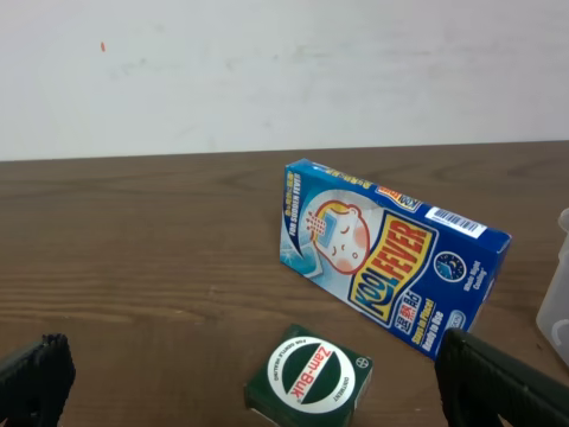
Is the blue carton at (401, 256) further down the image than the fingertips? no
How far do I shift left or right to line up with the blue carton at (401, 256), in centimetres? right 11.3 centimetres
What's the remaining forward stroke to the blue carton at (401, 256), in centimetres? 16.4 centimetres
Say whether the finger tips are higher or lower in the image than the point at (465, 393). higher
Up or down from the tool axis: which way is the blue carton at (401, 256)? down
